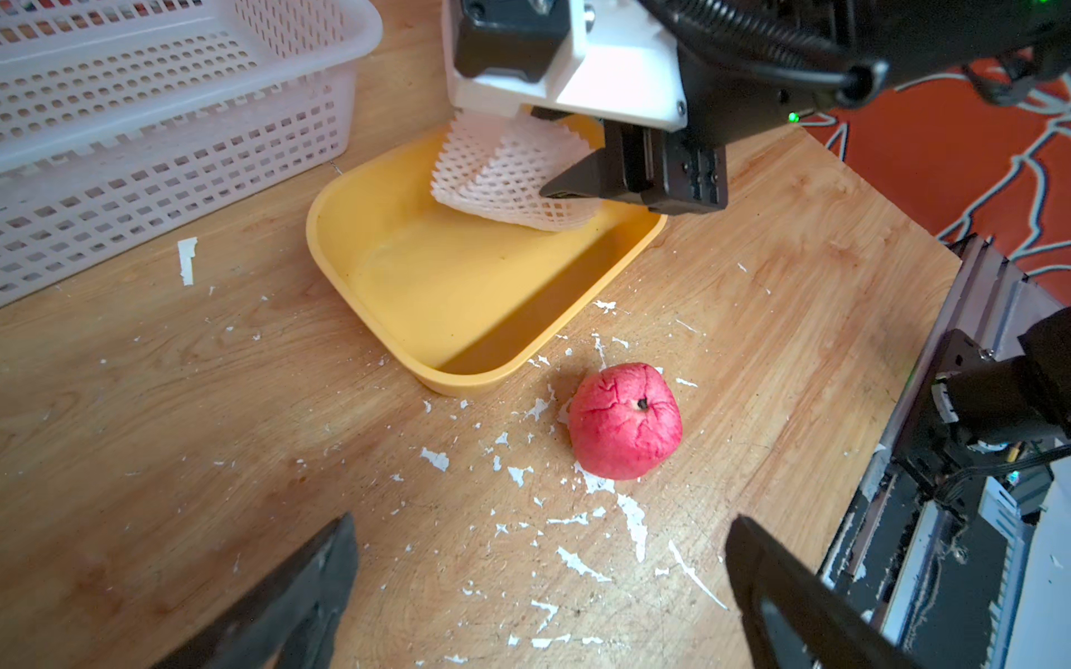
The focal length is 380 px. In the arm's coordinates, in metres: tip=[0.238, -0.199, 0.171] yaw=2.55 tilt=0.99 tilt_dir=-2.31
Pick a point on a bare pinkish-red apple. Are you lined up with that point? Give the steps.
Bare pinkish-red apple: pixel (622, 412)
Where the gripper would land if it went straight down: (486, 541)
Error right in the picture ≈ 0.067 m
Error up in the picture ≈ 0.060 m
Picture right, in the arm's axes = (cos(yaw), sin(yaw)) = (cos(2.55), sin(2.55)) = (-0.830, 0.558)
Picture up, in the arm's axes = (-sin(yaw), cos(yaw)) = (-0.558, -0.830)
Move = error right · picture right + error up · picture up = 0.067 · (-0.830, 0.558) + 0.060 · (-0.558, -0.830) = (-0.089, -0.012) m
New position = tip + move = (0.238, -0.199) + (-0.089, -0.012) = (0.149, -0.211) m
Length of the move = √((-0.089)² + (-0.012)²) = 0.090 m
Lined up (within 0.02 m)? 0.090 ≥ 0.02, so no
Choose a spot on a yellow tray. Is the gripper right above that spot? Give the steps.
Yellow tray: pixel (463, 289)
Where the gripper would land if it went straight down: (486, 541)
Error right in the picture ≈ -0.031 m
Error up in the picture ≈ 0.164 m
Picture right, in the arm's axes = (cos(yaw), sin(yaw)) = (cos(2.55), sin(2.55)) = (-0.830, 0.558)
Picture up, in the arm's axes = (-sin(yaw), cos(yaw)) = (-0.558, -0.830)
Move = error right · picture right + error up · picture up = -0.031 · (-0.830, 0.558) + 0.164 · (-0.558, -0.830) = (-0.066, -0.153) m
New position = tip + move = (0.238, -0.199) + (-0.066, -0.153) = (0.172, -0.352) m
Length of the move = √((-0.066)² + (-0.153)²) = 0.167 m
Lined up (within 0.02 m)? 0.167 ≥ 0.02, so no
